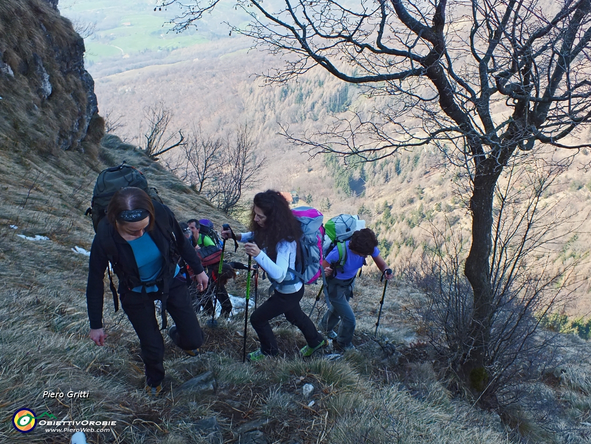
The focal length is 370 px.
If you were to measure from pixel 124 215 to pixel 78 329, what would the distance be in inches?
77.1

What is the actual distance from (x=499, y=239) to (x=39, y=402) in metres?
4.45

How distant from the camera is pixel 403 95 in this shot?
4084 mm

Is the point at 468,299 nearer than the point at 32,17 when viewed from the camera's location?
Yes

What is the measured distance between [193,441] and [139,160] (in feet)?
69.2

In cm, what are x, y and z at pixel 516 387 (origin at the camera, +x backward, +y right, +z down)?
(-457, 275, 206)

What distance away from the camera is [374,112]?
4.53 meters

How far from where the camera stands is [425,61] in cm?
376

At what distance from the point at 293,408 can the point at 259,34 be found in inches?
158

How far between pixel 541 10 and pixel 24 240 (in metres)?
7.40

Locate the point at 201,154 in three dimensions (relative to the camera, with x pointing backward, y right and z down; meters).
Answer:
(-27.87, -7.16, -5.13)

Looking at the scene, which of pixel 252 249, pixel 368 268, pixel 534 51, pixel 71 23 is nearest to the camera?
pixel 252 249

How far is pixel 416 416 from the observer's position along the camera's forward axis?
295 centimetres

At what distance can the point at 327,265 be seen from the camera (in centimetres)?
418

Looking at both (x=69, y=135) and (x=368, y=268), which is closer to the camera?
(x=69, y=135)

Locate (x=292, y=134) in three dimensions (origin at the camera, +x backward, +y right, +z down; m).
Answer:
(-5.12, -0.04, -1.23)

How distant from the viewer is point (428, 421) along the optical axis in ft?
9.70

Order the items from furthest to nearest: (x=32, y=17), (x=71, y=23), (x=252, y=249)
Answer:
1. (x=71, y=23)
2. (x=32, y=17)
3. (x=252, y=249)

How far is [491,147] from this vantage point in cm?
375

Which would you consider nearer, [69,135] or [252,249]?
[252,249]

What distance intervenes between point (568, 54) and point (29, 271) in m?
6.49

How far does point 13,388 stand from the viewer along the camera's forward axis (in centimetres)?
225

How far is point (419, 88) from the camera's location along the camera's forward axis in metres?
6.00
